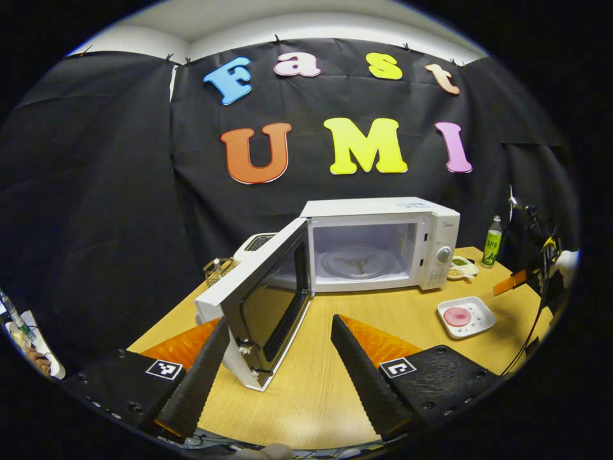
Which is farther away in this picture, pixel (209, 323) or the microwave oven near (382, 243)? -> microwave oven near (382, 243)
How far is pixel (285, 216) from me, looking through this camera (m)? -> 0.83
If you measured from the camera, would pixel (367, 108) or pixel (269, 251) be closer? -> pixel (269, 251)
Given 0.61 m, is pixel (280, 356) nearer the camera than that? -> yes
What depth does the camera see pixel (402, 127) at (m)? -> 0.74
How far would I have to move to get from the microwave oven near (382, 243) to pixel (402, 127) in a straight line (m)? -> 0.61
Measure pixel (270, 85) to pixel (367, 108), straight line. (in m) -> 0.45
